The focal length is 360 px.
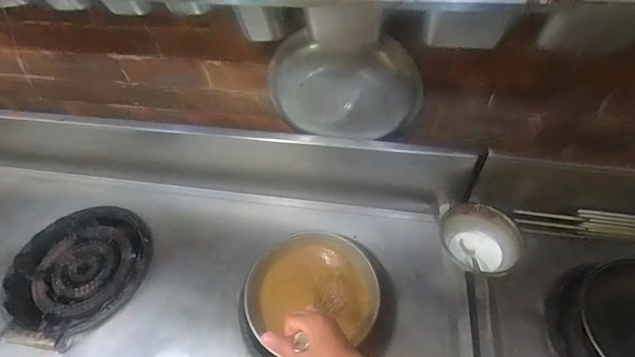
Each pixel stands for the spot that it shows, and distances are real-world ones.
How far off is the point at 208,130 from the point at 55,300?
0.544m

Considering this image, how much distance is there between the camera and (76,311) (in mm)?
818

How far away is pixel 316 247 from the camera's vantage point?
819mm

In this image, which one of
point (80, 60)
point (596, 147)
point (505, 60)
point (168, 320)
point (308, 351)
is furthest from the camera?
point (596, 147)

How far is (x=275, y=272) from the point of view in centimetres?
78.5

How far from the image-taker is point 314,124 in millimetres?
810

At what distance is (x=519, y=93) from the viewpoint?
0.705m

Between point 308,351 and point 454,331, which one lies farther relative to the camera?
point 454,331

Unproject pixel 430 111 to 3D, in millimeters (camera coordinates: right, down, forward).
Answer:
(269, -159, 856)

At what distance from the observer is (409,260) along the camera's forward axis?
854mm

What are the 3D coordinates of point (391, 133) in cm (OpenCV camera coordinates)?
(17.0, -10.5, 83.4)

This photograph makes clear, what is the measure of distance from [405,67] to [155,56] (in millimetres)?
554

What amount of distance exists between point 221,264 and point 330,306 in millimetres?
294

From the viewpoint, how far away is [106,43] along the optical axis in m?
0.814

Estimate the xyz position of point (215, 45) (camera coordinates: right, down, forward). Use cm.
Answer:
(-21.7, -28.4, 76.7)

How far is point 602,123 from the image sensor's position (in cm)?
84.8

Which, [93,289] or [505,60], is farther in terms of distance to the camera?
[93,289]

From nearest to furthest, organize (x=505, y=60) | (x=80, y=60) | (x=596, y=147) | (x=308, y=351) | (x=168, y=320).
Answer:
1. (x=308, y=351)
2. (x=505, y=60)
3. (x=168, y=320)
4. (x=80, y=60)
5. (x=596, y=147)

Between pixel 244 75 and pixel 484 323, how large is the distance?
29.34 inches

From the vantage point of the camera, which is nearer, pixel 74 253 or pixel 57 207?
pixel 74 253

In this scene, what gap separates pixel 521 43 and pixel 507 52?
35mm

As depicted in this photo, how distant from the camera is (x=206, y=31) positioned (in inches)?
29.23

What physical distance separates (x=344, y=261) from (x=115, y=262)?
1.868ft
